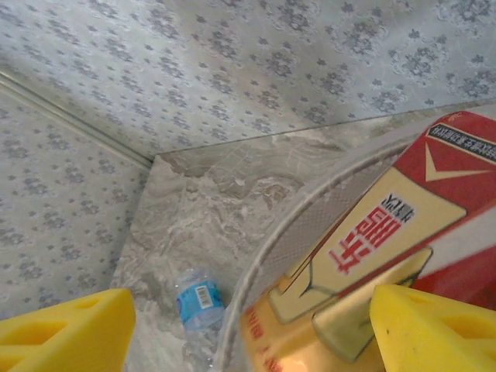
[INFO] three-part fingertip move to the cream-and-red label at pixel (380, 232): 4.9cm right, then 0.6cm up, then 2.8cm forward
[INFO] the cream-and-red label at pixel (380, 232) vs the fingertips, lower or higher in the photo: higher
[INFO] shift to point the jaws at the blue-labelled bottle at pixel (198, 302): 8.0cm left, then 29.7cm down
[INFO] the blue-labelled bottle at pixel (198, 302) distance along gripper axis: 28.3cm
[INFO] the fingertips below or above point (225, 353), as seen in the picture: above
